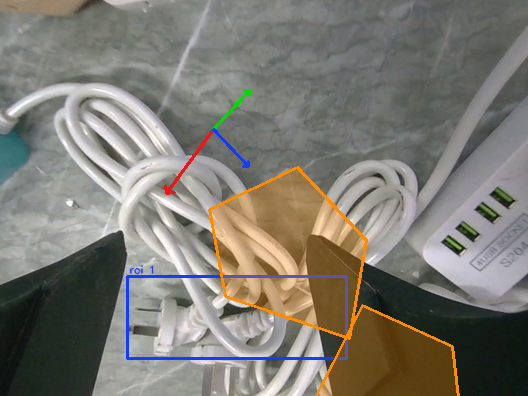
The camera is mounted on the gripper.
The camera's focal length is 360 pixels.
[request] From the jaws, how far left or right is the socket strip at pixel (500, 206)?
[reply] Right: 13.7 centimetres.
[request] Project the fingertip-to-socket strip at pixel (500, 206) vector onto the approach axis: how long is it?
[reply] Around 2.6 centimetres.
